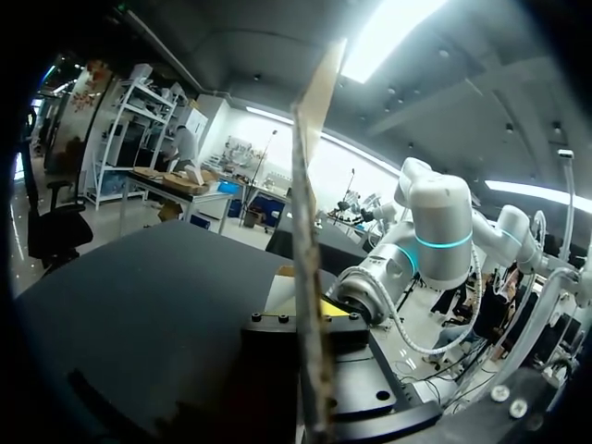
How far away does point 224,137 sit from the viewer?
4145mm

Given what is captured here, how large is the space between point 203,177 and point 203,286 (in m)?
1.33

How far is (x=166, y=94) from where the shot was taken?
1860 mm

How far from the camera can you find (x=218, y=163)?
4.20m

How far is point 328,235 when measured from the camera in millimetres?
1552

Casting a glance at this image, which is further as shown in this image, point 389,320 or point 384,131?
point 384,131

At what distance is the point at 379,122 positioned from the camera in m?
3.25

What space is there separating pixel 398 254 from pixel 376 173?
5.04 meters

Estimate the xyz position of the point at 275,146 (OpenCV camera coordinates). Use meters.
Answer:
(-0.705, -1.988, 4.379)

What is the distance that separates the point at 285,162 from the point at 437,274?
15.076 feet

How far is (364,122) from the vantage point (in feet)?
12.88

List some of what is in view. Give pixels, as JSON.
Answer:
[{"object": "dark tabletop", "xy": [140, 297]}]

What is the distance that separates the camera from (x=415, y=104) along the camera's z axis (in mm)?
2090

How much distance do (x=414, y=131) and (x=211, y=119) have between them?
4472mm

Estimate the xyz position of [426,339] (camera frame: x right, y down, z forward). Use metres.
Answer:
(1.510, 1.361, 1.755)

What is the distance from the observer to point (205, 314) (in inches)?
11.57

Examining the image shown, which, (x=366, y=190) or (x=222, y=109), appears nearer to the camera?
(x=222, y=109)

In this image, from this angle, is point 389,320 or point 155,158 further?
point 155,158
